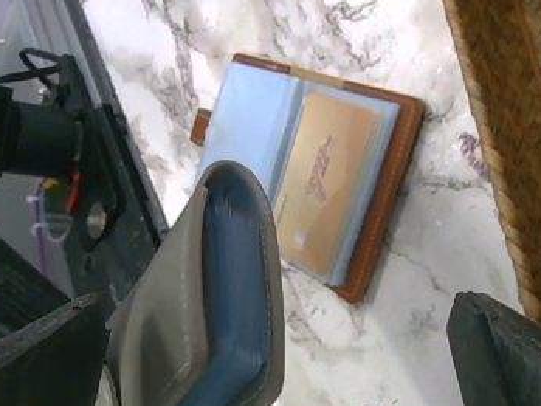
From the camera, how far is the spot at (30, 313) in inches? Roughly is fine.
6

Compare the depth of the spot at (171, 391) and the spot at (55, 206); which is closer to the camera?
spot at (171, 391)

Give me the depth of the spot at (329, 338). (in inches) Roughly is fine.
12

